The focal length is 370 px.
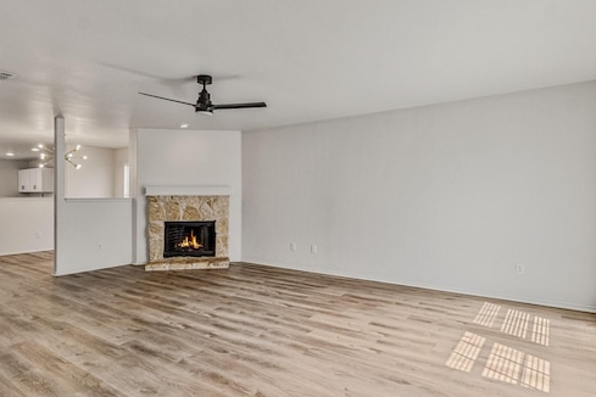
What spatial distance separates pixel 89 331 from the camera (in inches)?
137

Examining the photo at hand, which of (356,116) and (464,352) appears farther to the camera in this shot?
(356,116)

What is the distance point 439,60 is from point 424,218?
2.34m

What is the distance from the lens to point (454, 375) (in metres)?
2.69

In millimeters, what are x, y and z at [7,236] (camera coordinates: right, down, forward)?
(-6369, 844, 8007)

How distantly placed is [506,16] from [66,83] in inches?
168

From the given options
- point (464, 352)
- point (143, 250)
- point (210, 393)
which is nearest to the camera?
point (210, 393)

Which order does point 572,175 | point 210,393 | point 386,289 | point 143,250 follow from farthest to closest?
point 143,250
point 386,289
point 572,175
point 210,393

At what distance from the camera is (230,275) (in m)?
5.93

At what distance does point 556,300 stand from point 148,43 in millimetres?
5003

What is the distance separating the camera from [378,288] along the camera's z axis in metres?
5.20

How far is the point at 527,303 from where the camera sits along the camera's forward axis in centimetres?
443

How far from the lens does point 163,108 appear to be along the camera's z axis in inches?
208

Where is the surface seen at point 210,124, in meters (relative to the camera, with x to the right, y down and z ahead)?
(-1.54, -1.29, 6.50)

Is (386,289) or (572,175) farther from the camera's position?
(386,289)

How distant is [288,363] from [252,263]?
13.7ft

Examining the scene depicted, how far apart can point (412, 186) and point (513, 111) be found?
1507 millimetres

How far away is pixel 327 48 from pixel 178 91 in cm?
209

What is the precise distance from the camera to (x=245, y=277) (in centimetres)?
584

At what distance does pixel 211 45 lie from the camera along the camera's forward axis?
313 centimetres

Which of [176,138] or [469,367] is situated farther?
[176,138]

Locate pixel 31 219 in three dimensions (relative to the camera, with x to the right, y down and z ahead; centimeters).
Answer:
(-615, 49, 842)

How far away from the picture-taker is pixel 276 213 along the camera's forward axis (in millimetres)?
6742
